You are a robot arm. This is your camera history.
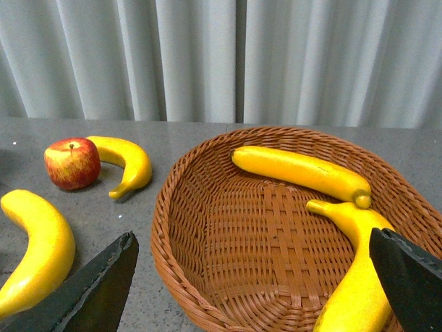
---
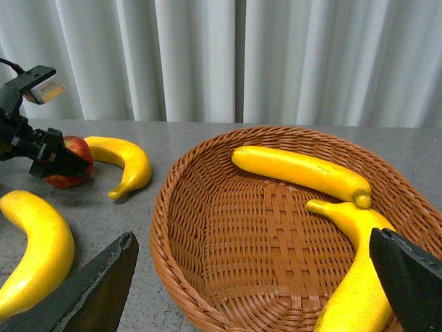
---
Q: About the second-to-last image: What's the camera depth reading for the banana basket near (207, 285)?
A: about 25.2 centimeters
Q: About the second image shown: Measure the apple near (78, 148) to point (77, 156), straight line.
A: about 2.3 centimeters
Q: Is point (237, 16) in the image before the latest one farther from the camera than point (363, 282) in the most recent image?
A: yep
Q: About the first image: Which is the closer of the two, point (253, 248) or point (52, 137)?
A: point (253, 248)
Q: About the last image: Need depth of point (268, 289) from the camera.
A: about 25.2 centimeters
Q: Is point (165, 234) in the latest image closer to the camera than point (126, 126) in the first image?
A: yep
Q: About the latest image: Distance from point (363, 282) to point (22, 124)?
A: about 37.4 centimeters
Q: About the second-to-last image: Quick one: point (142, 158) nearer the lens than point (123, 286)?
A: nope
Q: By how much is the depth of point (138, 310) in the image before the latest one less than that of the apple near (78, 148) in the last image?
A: 15.1 centimeters
